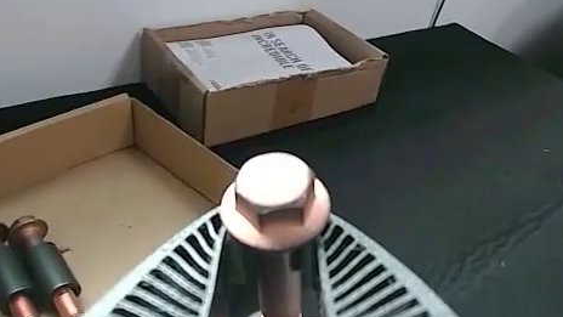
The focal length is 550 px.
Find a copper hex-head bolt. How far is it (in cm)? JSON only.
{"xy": [7, 281], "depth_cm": 27.7}
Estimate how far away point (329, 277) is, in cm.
9.7
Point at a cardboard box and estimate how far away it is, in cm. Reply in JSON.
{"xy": [226, 115], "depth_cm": 42.7}
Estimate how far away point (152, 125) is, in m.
0.389
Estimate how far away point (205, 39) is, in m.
0.495
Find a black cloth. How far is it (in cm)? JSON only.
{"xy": [541, 208], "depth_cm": 49.0}
